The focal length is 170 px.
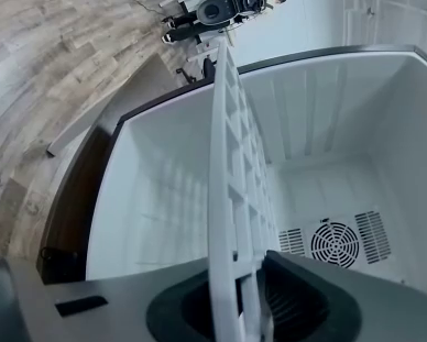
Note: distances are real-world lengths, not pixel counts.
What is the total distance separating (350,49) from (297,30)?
3.456 meters

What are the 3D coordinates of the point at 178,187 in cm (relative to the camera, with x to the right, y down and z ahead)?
(-5.5, 2.6, 26.9)

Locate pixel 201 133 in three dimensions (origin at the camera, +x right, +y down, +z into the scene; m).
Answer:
(-0.018, -0.050, 0.226)

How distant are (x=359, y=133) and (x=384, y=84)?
100mm

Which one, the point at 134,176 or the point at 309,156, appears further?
the point at 309,156

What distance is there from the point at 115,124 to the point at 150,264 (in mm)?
218

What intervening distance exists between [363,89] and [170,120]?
25.7 centimetres

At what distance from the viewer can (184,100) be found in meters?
0.195

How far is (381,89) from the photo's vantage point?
135 millimetres

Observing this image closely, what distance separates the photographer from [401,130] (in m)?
0.137

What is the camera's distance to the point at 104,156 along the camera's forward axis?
0.698ft

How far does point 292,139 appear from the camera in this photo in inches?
9.46

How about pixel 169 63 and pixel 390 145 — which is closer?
pixel 390 145

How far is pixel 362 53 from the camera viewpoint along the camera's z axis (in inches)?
4.49

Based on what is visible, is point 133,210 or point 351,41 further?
point 351,41

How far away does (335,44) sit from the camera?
2.192m

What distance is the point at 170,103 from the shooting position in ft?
0.658
